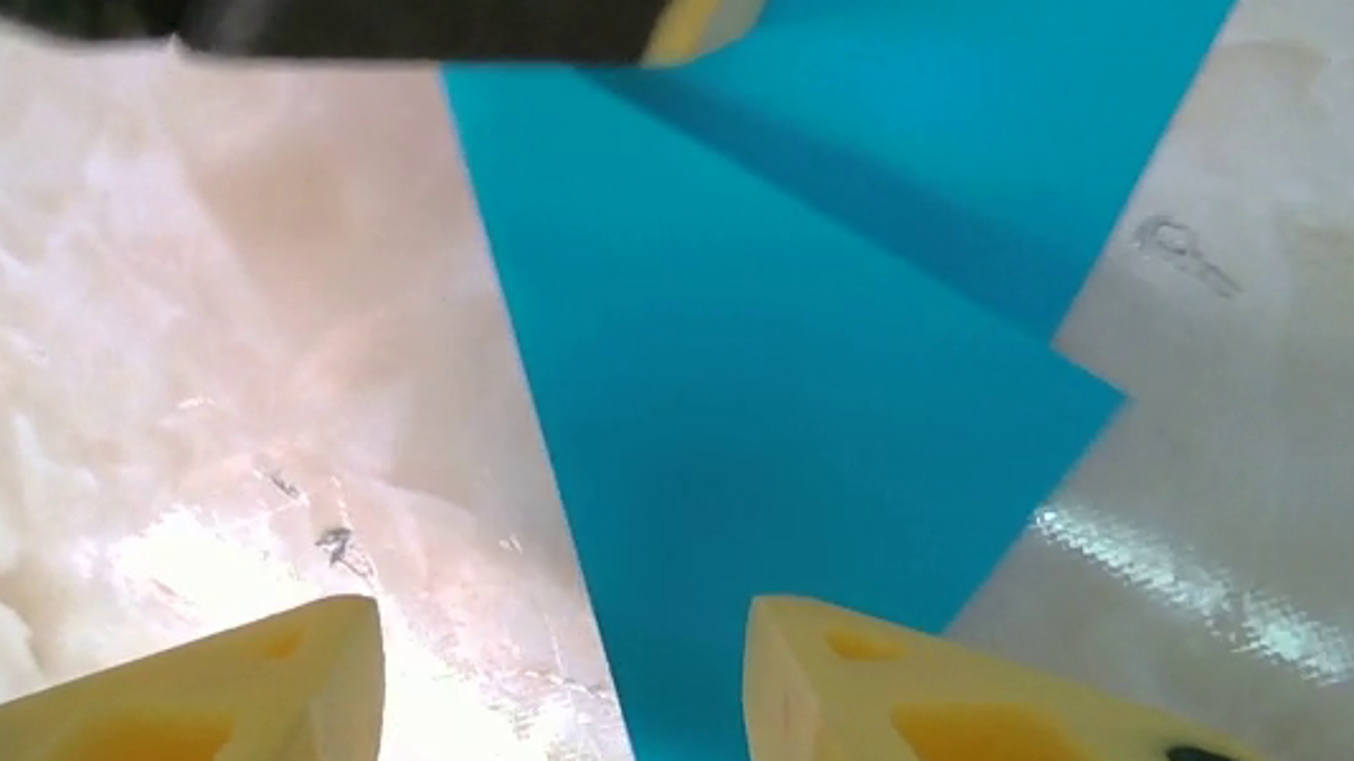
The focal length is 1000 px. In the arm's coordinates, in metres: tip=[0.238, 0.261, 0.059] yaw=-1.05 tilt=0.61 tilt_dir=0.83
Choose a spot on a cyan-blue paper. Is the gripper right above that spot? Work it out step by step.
Cyan-blue paper: pixel (794, 257)
Spot straight below the gripper: (638, 559)
Error right in the image ≈ 0.024 m
Error up in the image ≈ 0.043 m
Image right, in the arm's axes = (cos(yaw), sin(yaw)) = (cos(-1.05), sin(-1.05)) = (0.498, -0.867)
Image up, in the arm's axes = (-sin(yaw), cos(yaw)) = (0.867, 0.498)
Move = error right × image right + error up × image up = 0.024 × (0.498, -0.867) + 0.043 × (0.867, 0.498) = (0.049, 0.001) m
Target = tip + move = (0.238, 0.261) + (0.049, 0.001) = (0.287, 0.262) m
Distance to move = √(0.049² + 0.001²) = 0.049 m
Lined up (within 0.02 m)? 0.049 ≥ 0.02, so no
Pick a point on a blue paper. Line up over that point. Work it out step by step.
Blue paper: pixel (777, 409)
Spot straight below the gripper: (638, 559)
Error right in the image ≈ 0.021 m
Error up in the image ≈ 0.022 m
Image right, in the arm's axes = (cos(yaw), sin(yaw)) = (cos(-1.05), sin(-1.05)) = (0.498, -0.867)
Image up, in the arm's axes = (-sin(yaw), cos(yaw)) = (0.867, 0.498)
Move = error right × image right + error up × image up = 0.021 × (0.498, -0.867) + 0.022 × (0.867, 0.498) = (0.030, -0.007) m
Target = tip + move = (0.238, 0.261) + (0.030, -0.007) = (0.268, 0.254) m
Distance to move = √(0.030² + (-0.007)²) = 0.031 m
Already lined up (within 0.02 m)? 0.031 ≥ 0.02, so no
